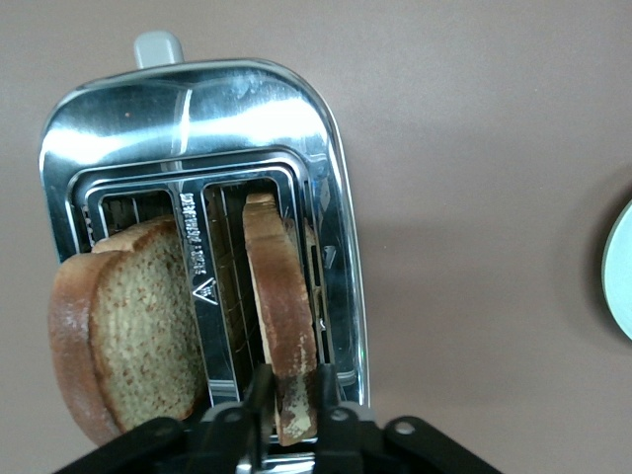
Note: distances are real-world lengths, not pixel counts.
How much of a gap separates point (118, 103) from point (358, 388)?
18.5 cm

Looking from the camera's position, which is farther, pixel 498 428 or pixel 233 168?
pixel 498 428

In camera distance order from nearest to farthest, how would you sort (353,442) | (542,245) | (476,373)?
(353,442) < (542,245) < (476,373)

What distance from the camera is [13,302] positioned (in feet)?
1.334

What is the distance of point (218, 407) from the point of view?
5.98 inches

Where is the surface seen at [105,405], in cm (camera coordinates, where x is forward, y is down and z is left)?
(15.9, 6.9, 9.0)

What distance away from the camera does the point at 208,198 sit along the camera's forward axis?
0.611ft

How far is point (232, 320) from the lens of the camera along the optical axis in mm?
203

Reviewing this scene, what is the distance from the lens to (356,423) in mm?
115

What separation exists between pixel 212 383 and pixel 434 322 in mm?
248

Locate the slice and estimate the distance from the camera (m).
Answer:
(280, 295), 0.142 m

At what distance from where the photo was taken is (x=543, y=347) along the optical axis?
1.257 feet

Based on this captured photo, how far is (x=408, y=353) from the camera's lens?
0.393m

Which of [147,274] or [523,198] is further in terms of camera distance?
[523,198]

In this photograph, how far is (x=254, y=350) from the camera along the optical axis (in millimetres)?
218

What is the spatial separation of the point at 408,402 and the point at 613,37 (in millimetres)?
385

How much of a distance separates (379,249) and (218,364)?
0.687ft

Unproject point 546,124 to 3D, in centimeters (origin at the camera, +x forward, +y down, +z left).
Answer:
(33.7, -10.3, -20.2)
